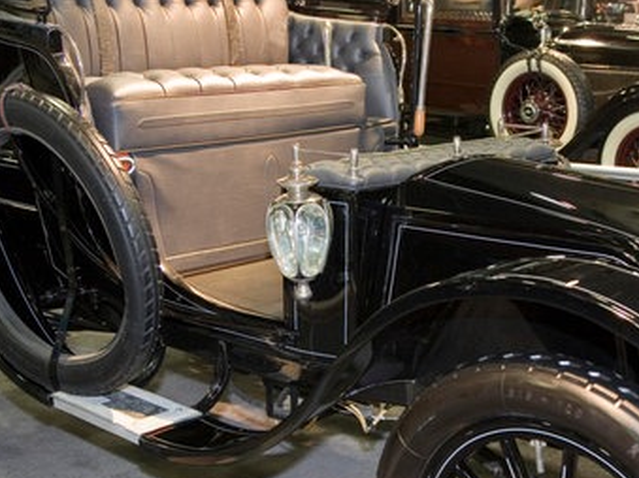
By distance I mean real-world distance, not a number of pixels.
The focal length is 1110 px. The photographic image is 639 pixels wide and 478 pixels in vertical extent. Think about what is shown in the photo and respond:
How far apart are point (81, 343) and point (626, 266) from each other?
3.03 meters

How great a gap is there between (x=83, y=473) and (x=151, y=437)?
0.86 meters

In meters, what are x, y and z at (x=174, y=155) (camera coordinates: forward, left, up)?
(2.95, 0.38, 0.22)

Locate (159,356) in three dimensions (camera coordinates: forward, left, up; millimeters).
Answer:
(2783, 397, -293)

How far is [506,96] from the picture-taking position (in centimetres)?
737

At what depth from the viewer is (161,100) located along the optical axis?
290cm

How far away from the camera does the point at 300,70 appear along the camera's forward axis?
3.43 meters

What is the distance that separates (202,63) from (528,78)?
4092 mm

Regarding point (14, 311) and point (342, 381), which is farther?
point (14, 311)

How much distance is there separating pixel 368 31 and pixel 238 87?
0.73 meters

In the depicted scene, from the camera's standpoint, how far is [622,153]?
20.5ft

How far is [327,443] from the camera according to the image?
11.5 ft

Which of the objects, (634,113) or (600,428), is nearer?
(600,428)

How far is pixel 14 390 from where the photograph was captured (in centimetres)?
401

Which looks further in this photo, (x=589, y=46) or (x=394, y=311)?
(x=589, y=46)

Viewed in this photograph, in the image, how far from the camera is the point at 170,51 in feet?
11.5

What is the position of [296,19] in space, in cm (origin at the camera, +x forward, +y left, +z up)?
(389, 8, 76)

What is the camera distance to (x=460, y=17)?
8107 millimetres

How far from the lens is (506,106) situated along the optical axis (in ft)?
24.3

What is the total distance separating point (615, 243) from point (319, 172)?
2.14 ft

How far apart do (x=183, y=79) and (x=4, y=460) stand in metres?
1.32

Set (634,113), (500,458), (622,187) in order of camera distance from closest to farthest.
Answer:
(500,458)
(622,187)
(634,113)

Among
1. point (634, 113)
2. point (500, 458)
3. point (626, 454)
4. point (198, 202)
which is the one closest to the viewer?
point (626, 454)
